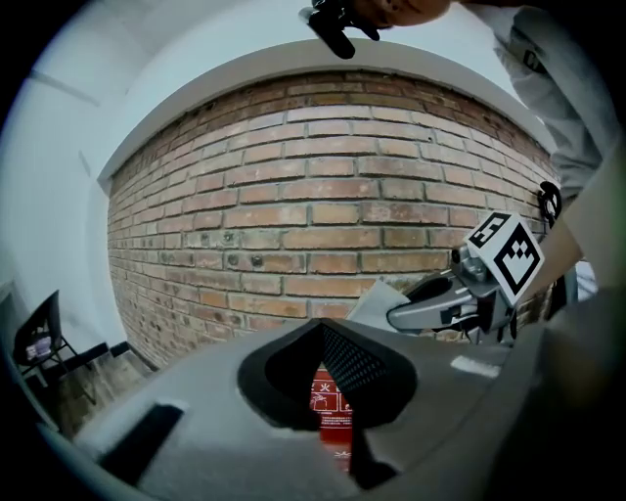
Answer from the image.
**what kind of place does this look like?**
indoors, by a brick wall

**What distance is the spot at pixel (317, 142) from the camera at? In centimeters, please. A rough figure will do.**
33 centimeters

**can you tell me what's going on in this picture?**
a fisheye view from a gripper holding something red with white markings in front of a brick wall, with another gripper carrying a black and white marker cube on the right and part of a person at the top right.

**Which is nearer to the camera, would you say: the spot at pixel (364, 150) or the point @ (377, 304)?**
the point @ (377, 304)

